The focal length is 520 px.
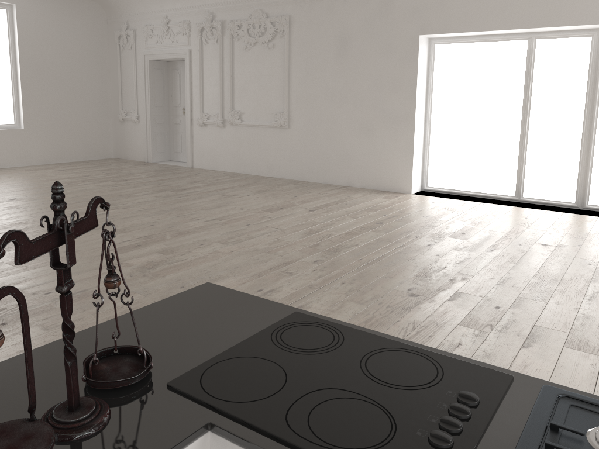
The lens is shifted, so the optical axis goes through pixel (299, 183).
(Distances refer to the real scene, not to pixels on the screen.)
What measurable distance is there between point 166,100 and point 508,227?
8878mm

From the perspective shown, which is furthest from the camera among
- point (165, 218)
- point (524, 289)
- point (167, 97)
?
point (167, 97)

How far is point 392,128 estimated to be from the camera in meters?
8.76

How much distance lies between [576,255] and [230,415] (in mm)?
5217

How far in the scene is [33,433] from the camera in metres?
0.87

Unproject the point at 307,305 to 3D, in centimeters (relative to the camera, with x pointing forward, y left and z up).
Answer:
(389, -6, -92)

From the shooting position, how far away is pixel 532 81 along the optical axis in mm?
7841

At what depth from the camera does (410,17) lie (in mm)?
8353

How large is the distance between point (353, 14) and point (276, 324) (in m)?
8.22

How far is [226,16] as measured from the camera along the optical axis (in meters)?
10.6

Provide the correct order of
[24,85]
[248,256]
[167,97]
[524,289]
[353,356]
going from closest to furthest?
[353,356] < [524,289] < [248,256] < [24,85] < [167,97]

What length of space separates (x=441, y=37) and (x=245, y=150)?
443cm

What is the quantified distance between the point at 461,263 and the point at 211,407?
14.1ft

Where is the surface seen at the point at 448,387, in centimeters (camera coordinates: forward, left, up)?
(115, -33, -46)

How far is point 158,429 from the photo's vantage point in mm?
1004

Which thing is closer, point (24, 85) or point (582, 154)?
point (582, 154)

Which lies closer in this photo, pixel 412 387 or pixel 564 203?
pixel 412 387

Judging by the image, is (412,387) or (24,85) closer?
(412,387)

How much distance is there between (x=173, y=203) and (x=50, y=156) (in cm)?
582

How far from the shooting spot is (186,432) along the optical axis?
1.00 meters

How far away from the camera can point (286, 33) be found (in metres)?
9.70

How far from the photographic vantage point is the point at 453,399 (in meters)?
1.11

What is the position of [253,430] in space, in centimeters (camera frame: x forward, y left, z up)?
(101, 9, -48)
